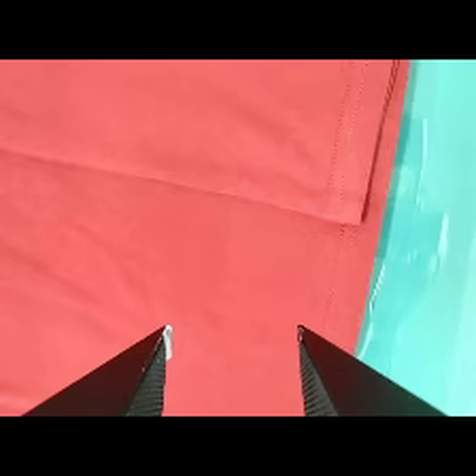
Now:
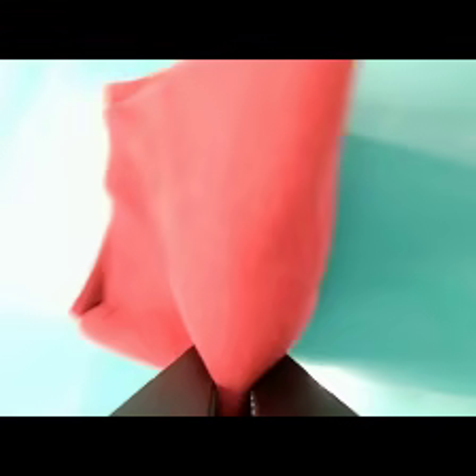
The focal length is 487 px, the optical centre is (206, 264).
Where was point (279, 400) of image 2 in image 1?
on the gripper
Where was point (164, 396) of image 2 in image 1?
on the gripper
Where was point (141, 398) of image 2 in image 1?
on the gripper
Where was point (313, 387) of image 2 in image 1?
on the gripper
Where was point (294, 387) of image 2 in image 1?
on the gripper
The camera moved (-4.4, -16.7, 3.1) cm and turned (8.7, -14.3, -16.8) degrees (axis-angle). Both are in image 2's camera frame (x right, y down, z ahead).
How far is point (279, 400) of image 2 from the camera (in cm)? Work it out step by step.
Same point in image 1: it moves with the camera, so can't triangulate
Depth by eye: about 11.4 cm
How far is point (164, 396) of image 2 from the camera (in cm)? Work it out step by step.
Same point in image 1: it moves with the camera, so can't triangulate
Depth by eye: about 11.6 cm
